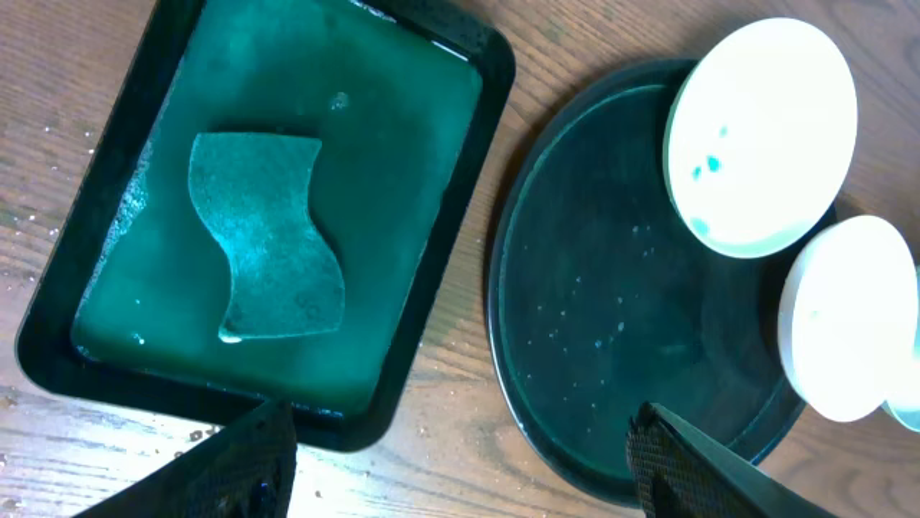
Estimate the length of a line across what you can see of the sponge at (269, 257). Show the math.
Real size ≈ 11.5 cm
Endpoints: (249, 133), (283, 337)
Apparent size = sqrt((283 - 249)^2 + (337 - 133)^2) = 207 px
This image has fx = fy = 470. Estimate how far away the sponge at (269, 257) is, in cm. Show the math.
Depth = focal length * real size / apparent size = 470 * 11.5 / 207 = 26.1 cm
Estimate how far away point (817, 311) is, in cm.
42.7
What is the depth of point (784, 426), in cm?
44.0
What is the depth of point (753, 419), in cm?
43.3
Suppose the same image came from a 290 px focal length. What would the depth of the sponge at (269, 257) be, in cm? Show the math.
Depth = focal length * real size / apparent size = 290 * 11.5 / 207 = 16.1 cm
